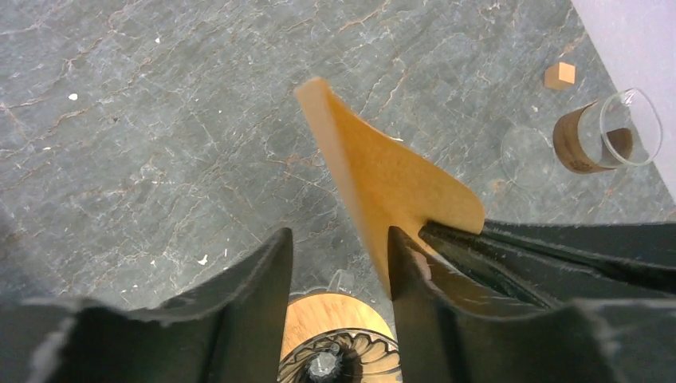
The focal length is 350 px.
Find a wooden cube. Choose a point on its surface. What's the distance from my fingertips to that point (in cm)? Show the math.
Where the fingertips would meet: pixel (338, 235), depth ≈ 14.9 cm
Wooden cube: pixel (560, 73), depth ≈ 44.6 cm
Ahead = object depth − fingertip depth = 44.6 − 14.9 = 29.7 cm
Right of the fingertips ≈ 28.5 cm
Down from the fingertips ≈ -17.4 cm
Total distance = √(ahead² + right² + down²) = √(29.7² + 28.5² + (-17.4)²) = 44.7 cm
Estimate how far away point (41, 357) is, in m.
0.030
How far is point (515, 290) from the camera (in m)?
0.122
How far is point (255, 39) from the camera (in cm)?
38.0
